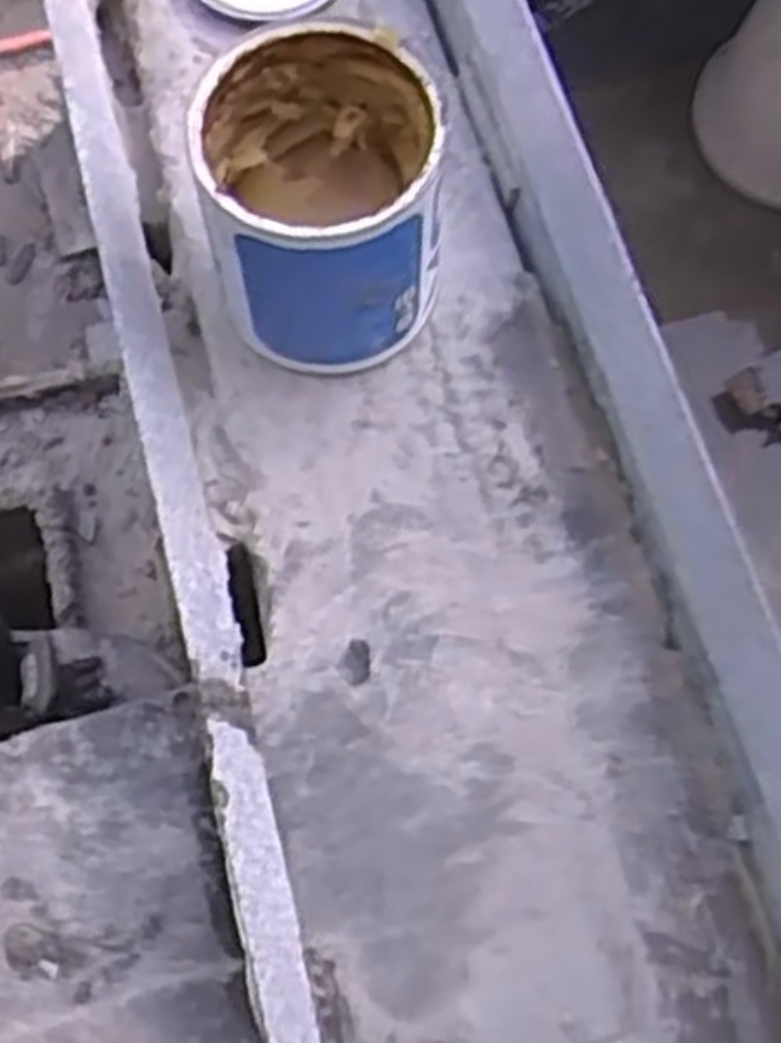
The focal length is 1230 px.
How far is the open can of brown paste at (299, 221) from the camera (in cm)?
52.6
